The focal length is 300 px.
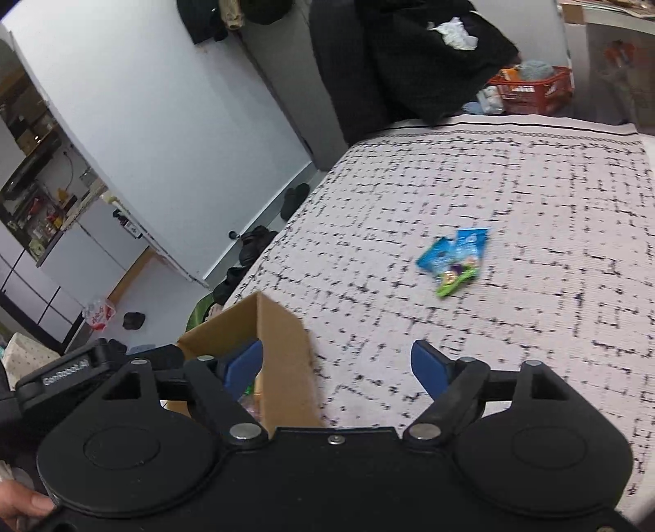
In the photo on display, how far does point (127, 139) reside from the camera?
3.223 ft

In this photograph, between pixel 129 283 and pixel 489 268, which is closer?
pixel 489 268

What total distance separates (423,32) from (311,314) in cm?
59.7

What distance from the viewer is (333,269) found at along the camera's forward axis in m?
0.436

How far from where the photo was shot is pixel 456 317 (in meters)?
0.295

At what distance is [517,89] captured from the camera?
43.3cm

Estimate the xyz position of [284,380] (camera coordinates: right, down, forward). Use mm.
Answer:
(-47, 100, 263)

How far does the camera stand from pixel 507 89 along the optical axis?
45.8 centimetres

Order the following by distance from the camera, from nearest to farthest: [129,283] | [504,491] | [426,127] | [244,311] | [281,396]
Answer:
1. [504,491]
2. [281,396]
3. [244,311]
4. [426,127]
5. [129,283]

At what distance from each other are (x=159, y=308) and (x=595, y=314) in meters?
1.901

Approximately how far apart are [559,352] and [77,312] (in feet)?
10.549

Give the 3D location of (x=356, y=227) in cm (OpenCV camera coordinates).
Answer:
(3.2, -6.5, 46.7)

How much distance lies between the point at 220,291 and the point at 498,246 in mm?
1155

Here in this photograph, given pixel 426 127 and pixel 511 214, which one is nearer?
pixel 511 214

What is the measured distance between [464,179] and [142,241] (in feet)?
8.101

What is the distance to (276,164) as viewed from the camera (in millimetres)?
1553

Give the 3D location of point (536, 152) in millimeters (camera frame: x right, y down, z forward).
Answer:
(314, -183, 376)

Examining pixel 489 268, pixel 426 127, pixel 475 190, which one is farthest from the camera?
pixel 426 127

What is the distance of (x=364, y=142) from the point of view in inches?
24.62

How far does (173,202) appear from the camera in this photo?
47.89 inches

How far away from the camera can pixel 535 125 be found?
15.97 inches

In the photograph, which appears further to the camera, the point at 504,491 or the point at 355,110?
the point at 355,110

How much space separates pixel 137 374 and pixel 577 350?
0.995ft
